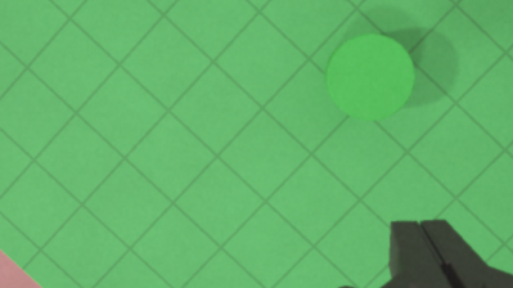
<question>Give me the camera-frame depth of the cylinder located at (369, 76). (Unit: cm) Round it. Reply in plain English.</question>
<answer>Its depth is about 18cm.</answer>
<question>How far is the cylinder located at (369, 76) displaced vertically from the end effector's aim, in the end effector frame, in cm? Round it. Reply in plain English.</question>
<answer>2cm up relative to the gripper axis.</answer>
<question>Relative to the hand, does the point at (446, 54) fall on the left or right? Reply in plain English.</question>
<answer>Easy: right.</answer>
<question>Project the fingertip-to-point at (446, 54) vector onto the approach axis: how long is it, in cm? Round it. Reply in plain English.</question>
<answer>11cm more.</answer>
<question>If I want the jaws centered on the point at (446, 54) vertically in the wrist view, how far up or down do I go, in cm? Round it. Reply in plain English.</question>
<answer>Shift 3cm up to line up.</answer>
